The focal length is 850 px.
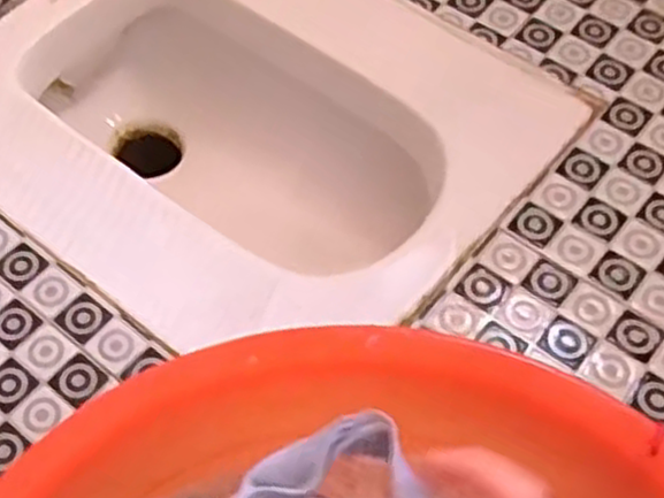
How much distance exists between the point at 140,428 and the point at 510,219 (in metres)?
0.37

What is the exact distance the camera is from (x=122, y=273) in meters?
0.66

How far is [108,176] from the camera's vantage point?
0.70 m

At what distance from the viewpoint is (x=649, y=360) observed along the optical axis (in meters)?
0.65

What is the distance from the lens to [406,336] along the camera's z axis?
1.614ft

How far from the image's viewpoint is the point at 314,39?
81.6cm

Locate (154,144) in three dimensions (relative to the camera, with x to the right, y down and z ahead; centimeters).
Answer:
(-19.9, -11.7, 94.3)

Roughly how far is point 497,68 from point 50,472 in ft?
1.75

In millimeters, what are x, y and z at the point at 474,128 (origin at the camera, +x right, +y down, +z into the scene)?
(120, -102, 748)

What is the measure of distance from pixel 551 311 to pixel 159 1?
493 mm

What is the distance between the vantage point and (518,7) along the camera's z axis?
82.5 centimetres

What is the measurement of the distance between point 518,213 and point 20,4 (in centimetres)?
50.6

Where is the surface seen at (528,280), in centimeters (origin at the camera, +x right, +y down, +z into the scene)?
(15.2, 2.5, 68.0)

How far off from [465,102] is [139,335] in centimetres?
34.8

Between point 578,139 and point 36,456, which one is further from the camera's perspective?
point 578,139

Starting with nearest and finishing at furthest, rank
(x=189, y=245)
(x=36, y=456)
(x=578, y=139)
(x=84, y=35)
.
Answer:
(x=36, y=456)
(x=189, y=245)
(x=578, y=139)
(x=84, y=35)

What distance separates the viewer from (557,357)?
642 mm

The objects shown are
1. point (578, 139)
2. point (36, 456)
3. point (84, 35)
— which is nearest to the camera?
point (36, 456)

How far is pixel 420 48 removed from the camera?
79.8 centimetres

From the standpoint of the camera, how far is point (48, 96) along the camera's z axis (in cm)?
87.2

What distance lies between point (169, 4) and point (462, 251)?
1.329ft

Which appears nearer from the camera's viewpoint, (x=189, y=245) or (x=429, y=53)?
(x=189, y=245)

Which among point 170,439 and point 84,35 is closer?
point 170,439
